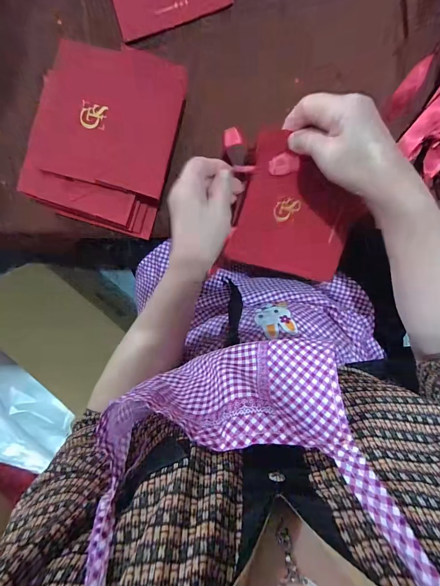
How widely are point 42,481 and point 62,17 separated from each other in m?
0.523

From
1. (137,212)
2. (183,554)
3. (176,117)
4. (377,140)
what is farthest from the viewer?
(137,212)

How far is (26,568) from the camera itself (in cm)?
15.7

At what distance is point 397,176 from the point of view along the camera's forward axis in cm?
24.7

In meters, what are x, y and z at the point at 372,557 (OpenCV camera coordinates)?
(0.072, 0.126, 0.142)

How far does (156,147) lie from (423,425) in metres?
0.355

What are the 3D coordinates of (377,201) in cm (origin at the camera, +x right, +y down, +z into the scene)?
(14.0, -8.1, 26.6)

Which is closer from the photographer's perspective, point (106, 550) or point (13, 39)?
point (106, 550)

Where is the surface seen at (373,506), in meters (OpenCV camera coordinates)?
(0.078, 0.109, 0.152)

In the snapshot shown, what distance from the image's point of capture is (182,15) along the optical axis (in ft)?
1.200

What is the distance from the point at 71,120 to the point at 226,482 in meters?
0.370

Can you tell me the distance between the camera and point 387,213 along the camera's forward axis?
0.890 feet

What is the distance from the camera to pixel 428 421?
8.69 inches

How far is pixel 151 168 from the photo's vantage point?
33.2 centimetres

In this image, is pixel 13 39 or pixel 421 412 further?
pixel 13 39

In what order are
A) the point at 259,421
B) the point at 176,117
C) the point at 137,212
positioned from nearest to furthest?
the point at 259,421
the point at 176,117
the point at 137,212

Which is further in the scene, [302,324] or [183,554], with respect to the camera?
[302,324]

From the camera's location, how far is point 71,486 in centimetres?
21.6

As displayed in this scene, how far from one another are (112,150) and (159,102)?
0.071 m

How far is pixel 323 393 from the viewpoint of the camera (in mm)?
212

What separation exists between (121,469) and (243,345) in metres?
0.128

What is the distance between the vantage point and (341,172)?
264mm

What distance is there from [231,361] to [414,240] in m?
0.196
